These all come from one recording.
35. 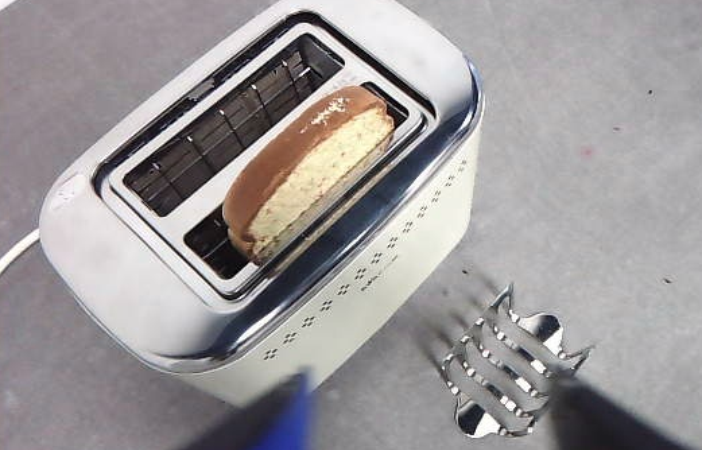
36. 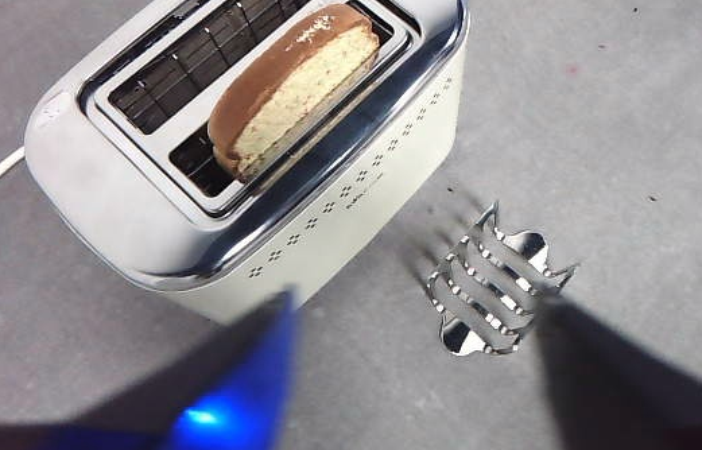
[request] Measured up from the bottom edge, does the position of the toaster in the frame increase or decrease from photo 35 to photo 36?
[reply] Increase
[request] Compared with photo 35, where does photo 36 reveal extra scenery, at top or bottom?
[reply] Bottom
